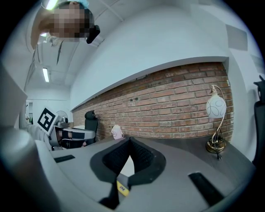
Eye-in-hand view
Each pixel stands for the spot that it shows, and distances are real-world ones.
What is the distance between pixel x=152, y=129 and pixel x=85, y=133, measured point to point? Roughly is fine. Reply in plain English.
I'd say 60 cm.
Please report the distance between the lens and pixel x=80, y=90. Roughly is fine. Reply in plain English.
Approximately 151 cm.
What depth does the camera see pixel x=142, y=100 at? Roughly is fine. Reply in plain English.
Around 67 cm.
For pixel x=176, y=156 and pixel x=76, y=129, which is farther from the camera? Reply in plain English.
pixel x=176, y=156
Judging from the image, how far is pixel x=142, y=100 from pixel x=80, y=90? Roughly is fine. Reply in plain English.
186 cm
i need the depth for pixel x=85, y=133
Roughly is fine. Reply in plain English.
It's roughly 16 cm from the lens.
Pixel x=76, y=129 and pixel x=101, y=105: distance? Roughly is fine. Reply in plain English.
My estimate is 102 cm.
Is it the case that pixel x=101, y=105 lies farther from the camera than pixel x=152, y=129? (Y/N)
Y.
